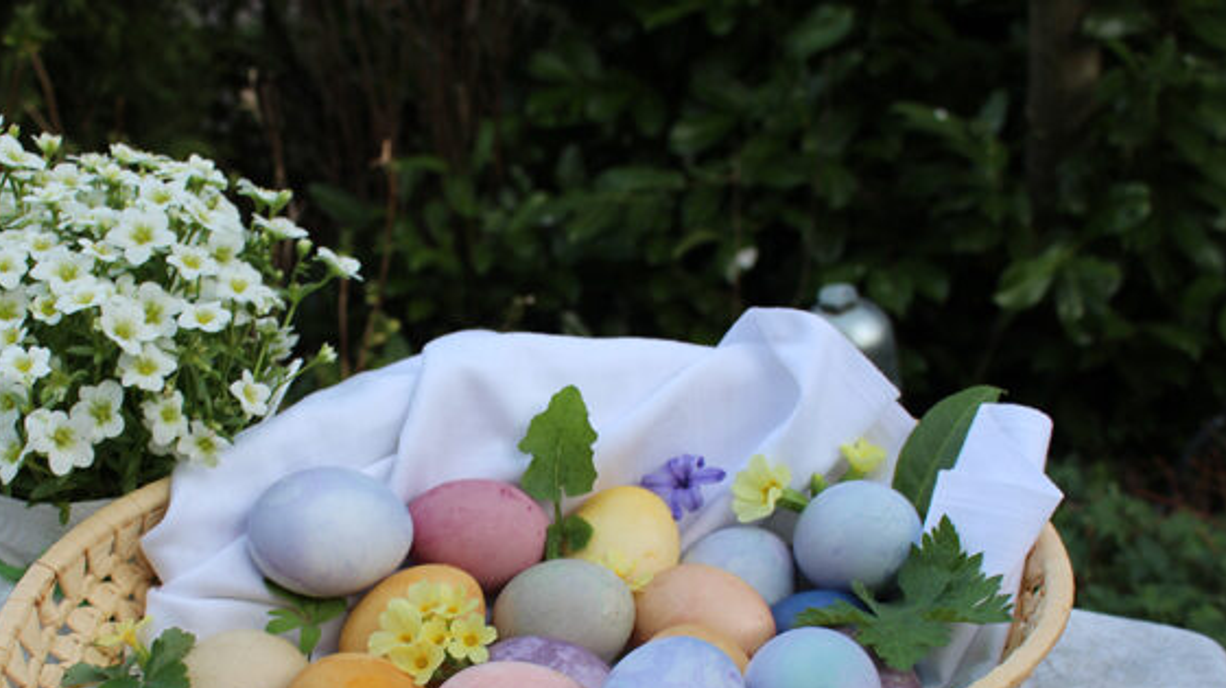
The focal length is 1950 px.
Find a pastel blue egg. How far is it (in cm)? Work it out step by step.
Position in the image: (328, 531)
Opposite edges: (245, 534), (414, 529)
Apparent size = sqrt((414 - 245)**2 + (534 - 529)**2) = 169 px
Actual size ~ 6.1 cm
Distance from the camera = focal length * actual size / apparent size = 1950 * 6.1 / 169 = 70.4 cm
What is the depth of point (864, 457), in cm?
74.7
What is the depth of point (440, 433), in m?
0.758
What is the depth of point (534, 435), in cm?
74.2
